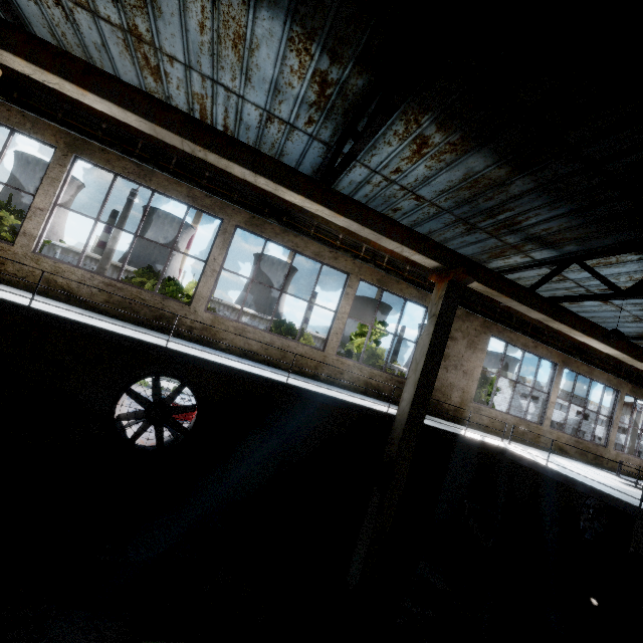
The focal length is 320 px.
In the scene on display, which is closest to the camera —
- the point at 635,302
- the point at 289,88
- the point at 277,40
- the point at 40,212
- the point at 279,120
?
the point at 277,40

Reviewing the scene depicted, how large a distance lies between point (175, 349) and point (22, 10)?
24.7ft

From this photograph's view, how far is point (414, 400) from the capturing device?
7.44 metres

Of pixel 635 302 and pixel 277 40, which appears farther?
pixel 635 302

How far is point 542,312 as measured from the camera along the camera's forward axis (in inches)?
341

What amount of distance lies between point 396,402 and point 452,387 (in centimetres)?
232

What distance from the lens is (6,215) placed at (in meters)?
21.3

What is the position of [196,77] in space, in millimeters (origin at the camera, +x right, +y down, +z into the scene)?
(-2640, -5142, 6785)

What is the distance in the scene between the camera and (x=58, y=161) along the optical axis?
7.82 metres

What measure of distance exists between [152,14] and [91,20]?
63.1 inches

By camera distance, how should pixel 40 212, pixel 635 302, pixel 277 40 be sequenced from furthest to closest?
1. pixel 635 302
2. pixel 40 212
3. pixel 277 40

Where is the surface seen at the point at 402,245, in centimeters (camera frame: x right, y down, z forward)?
(184, -172, 731)

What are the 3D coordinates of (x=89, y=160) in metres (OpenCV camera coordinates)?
(-5.77, -4.02, 8.02)

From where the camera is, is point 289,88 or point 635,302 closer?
point 289,88

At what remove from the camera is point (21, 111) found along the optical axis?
7.58m

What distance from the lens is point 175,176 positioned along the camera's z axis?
8.55 meters

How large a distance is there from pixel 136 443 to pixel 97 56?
30.1ft

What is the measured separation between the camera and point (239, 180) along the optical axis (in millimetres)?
9148

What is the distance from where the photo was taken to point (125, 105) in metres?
5.57

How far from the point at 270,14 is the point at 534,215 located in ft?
22.3

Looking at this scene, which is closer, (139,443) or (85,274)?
(85,274)

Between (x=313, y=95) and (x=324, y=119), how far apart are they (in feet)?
1.84

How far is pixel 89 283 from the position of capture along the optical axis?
803 cm
